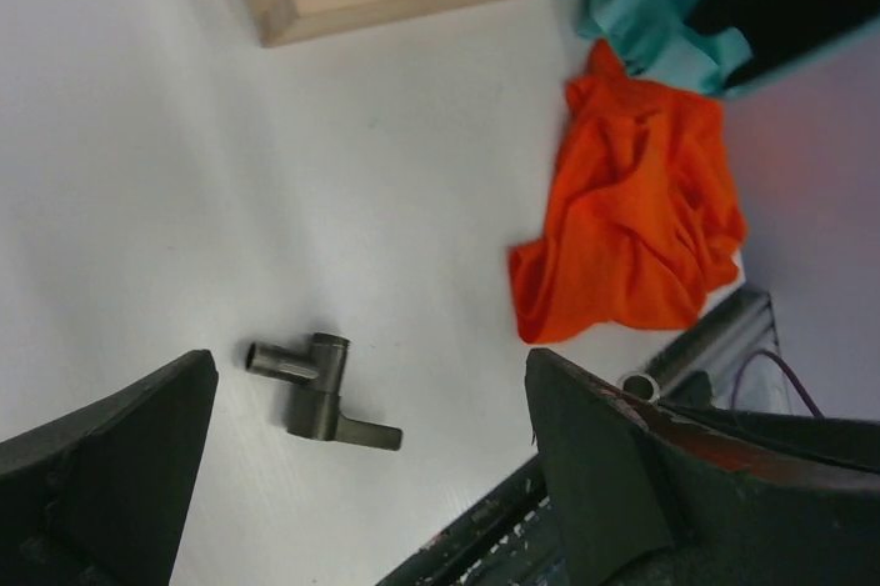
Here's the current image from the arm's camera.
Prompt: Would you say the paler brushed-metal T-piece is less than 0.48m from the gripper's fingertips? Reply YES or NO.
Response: YES

